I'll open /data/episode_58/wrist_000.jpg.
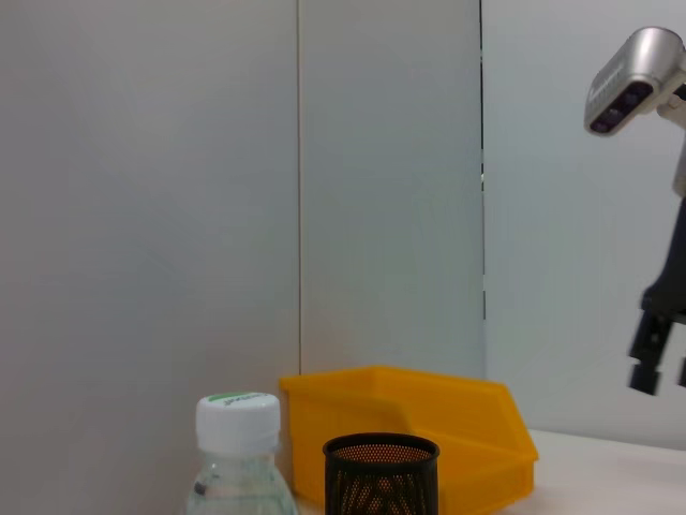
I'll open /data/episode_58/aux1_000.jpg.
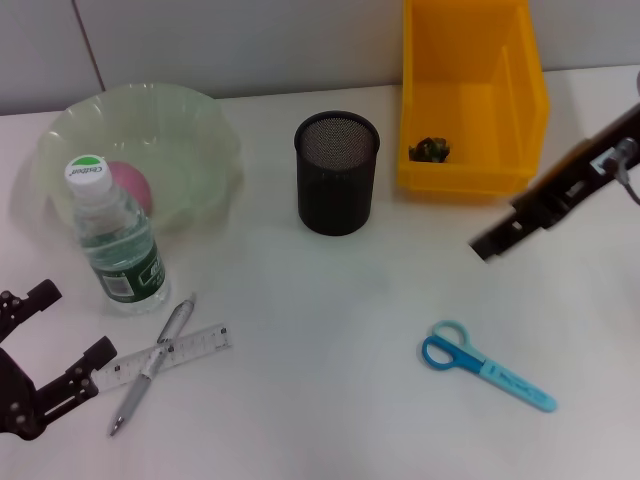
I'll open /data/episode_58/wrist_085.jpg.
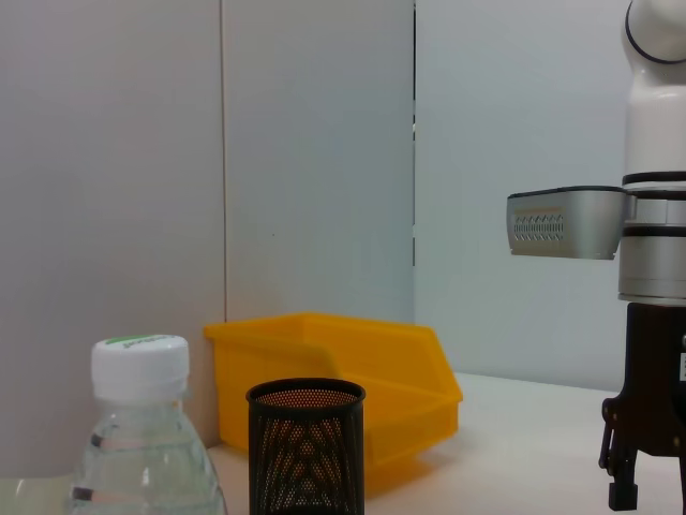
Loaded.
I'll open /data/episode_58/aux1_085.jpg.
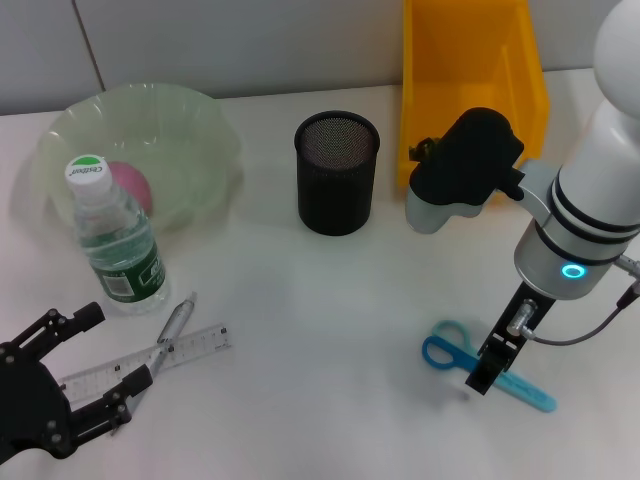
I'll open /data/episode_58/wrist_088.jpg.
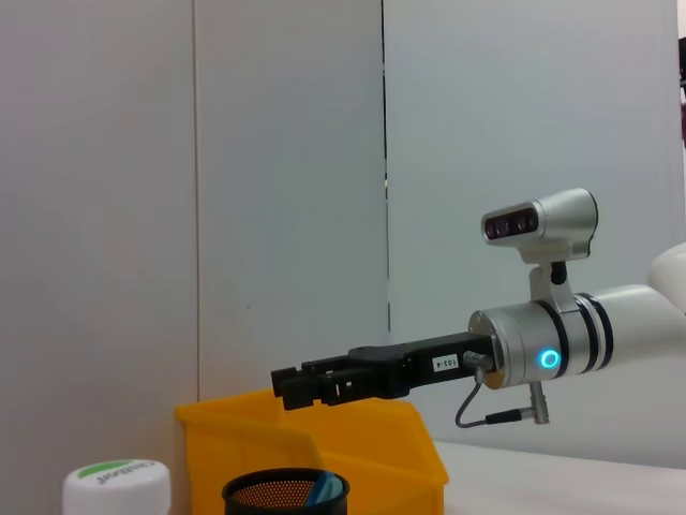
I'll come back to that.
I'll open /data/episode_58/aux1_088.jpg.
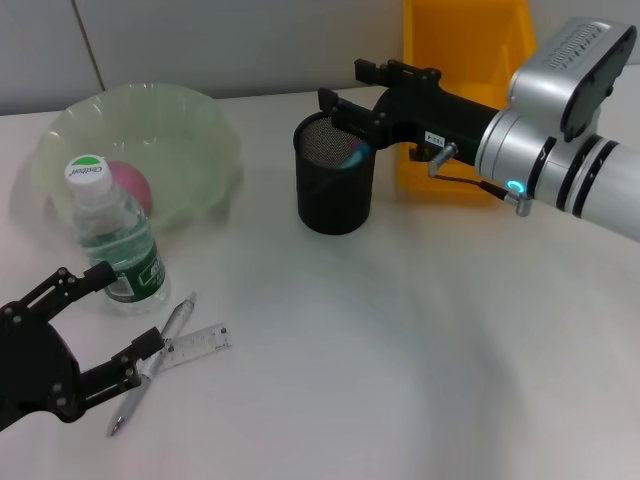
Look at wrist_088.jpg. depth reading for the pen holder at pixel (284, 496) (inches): 18.2
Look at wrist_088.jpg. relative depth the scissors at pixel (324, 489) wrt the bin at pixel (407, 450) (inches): -6.0
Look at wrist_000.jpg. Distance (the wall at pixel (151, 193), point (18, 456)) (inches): 9.0
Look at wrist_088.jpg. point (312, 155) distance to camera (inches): 32.9
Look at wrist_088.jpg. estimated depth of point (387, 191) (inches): 39.5
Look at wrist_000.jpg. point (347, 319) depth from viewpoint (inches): 30.0
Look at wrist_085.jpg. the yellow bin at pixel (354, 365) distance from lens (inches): 26.9
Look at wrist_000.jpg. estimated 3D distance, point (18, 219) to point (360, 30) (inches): 18.7
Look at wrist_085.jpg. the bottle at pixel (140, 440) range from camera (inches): 8.6
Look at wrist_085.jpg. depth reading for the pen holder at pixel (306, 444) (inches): 16.5
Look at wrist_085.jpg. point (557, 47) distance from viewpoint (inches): 35.0
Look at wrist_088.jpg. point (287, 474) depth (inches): 18.4
